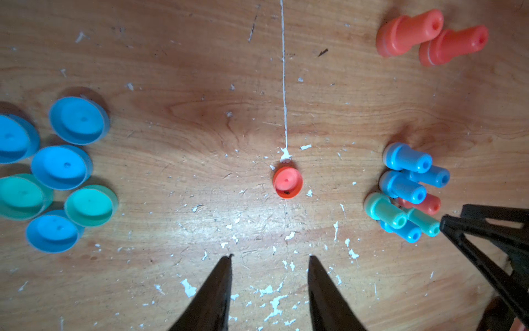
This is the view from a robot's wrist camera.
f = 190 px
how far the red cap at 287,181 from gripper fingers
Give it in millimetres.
approximately 81 mm
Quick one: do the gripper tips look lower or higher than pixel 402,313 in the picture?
higher
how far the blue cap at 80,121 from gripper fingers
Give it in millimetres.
approximately 137 mm
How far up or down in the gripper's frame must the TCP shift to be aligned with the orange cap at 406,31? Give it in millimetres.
up: 106 mm
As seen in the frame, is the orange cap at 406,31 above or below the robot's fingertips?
above
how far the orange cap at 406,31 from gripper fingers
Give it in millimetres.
approximately 181 mm
